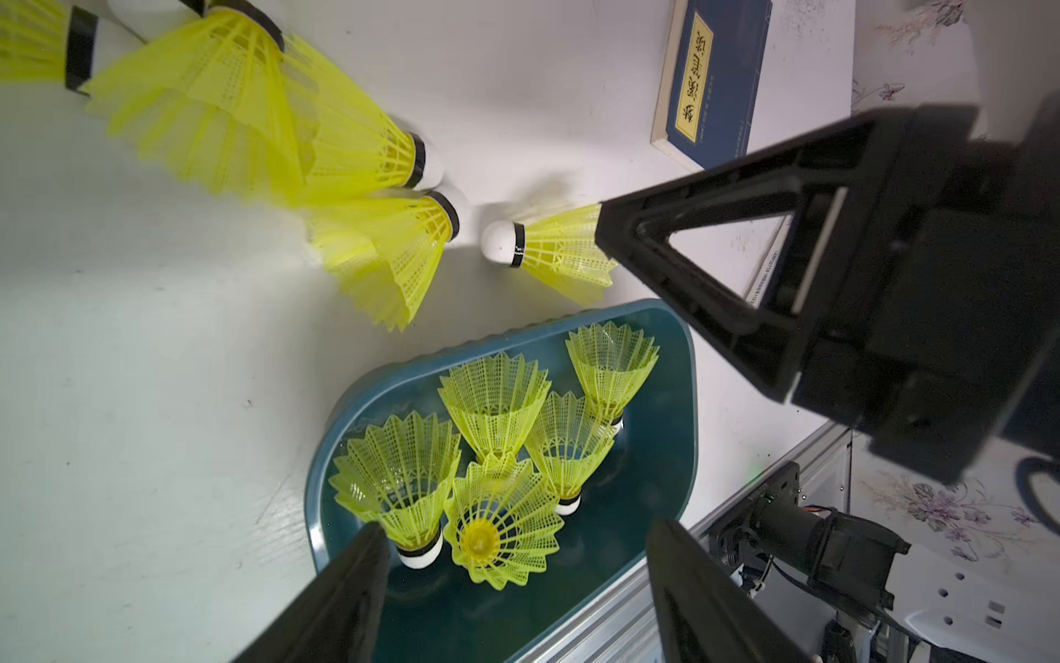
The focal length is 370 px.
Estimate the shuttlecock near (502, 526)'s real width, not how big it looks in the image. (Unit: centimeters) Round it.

6 cm

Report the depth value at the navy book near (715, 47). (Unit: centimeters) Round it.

33 cm

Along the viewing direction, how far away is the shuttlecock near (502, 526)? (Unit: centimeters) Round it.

22 cm

